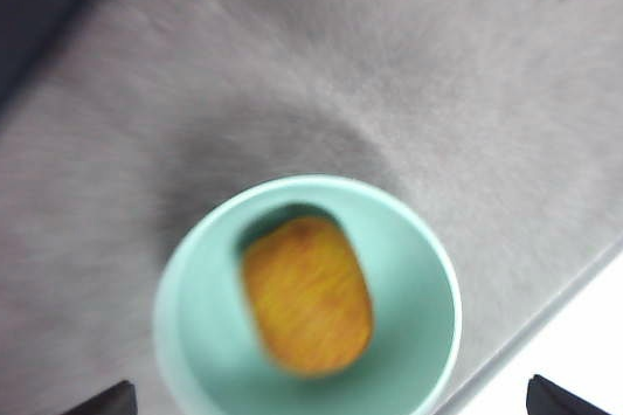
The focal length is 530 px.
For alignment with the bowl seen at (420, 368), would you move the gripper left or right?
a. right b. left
a
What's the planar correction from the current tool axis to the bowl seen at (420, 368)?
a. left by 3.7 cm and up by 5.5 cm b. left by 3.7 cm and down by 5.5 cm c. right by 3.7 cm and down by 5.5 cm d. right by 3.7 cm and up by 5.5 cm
c
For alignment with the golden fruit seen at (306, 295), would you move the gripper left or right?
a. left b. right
a
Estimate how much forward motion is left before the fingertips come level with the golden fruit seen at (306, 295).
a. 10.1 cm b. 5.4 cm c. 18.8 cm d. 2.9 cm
a
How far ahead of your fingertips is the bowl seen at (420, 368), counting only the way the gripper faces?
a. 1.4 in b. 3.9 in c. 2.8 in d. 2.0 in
b
